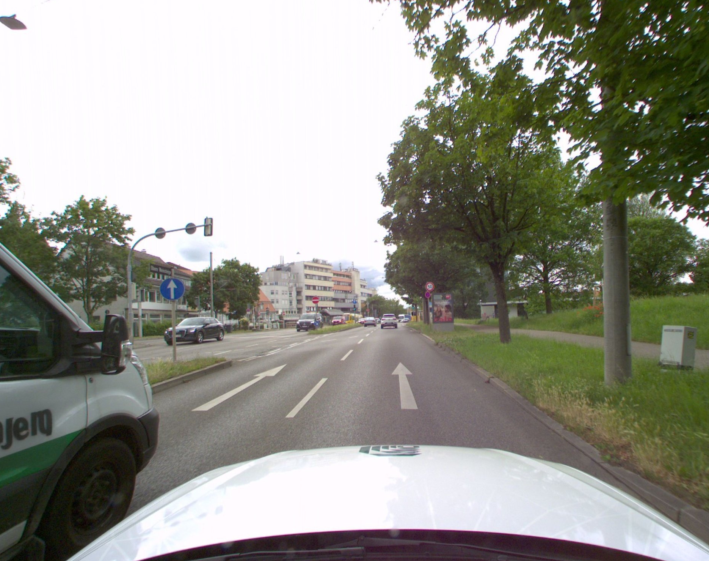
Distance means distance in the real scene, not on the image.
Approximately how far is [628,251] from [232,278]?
54641 millimetres

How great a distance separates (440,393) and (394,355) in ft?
18.4

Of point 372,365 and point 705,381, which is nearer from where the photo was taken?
point 705,381

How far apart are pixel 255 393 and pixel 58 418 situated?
478 centimetres

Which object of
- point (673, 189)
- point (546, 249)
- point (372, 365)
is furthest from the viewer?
point (546, 249)

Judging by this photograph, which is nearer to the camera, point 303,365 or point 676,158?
point 676,158

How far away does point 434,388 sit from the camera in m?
6.80

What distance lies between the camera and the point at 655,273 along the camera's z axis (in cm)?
4659

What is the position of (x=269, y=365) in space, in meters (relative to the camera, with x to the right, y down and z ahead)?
(-2.36, 2.39, 10.45)

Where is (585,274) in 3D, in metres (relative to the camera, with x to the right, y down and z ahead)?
(17.29, -0.46, 26.17)

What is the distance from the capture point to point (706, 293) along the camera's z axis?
1367 centimetres

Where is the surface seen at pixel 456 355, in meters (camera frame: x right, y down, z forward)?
(3.10, 2.24, 10.75)

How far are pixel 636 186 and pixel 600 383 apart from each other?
10.5 feet

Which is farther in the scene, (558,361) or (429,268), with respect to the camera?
(429,268)

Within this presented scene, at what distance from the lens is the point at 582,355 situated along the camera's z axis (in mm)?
7880

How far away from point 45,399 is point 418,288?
3470 centimetres

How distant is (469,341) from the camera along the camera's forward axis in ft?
41.4

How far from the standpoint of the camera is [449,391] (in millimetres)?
6481

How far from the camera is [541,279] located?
1134 inches

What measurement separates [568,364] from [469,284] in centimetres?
6806

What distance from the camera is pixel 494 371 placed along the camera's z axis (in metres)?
7.48

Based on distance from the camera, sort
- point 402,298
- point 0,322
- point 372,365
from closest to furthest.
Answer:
point 0,322, point 372,365, point 402,298

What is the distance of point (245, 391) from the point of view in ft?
23.3
